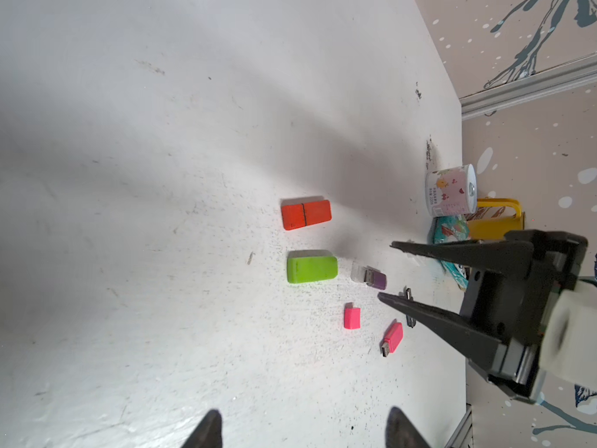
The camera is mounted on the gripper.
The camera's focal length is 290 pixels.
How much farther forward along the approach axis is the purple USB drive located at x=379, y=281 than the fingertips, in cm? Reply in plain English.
The forward distance from the fingertips along the gripper's pointing direction to the purple USB drive located at x=379, y=281 is 21.3 cm.

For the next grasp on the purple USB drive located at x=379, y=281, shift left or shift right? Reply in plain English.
With the gripper as reference, the purple USB drive located at x=379, y=281 sits to the right.

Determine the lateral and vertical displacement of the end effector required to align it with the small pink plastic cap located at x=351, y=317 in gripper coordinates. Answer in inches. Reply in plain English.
To center the small pink plastic cap located at x=351, y=317 on the tool axis, the gripper moves 1.8 in to the right and 3.3 in down.

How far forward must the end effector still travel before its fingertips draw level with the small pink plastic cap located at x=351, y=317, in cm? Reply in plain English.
To be level with the small pink plastic cap located at x=351, y=317, the gripper must still advance 15.6 cm.

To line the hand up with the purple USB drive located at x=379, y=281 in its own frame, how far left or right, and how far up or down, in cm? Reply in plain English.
The sideways and vertical offset from the gripper's axis to the purple USB drive located at x=379, y=281 is 8.4 cm to the right and 8.2 cm down.

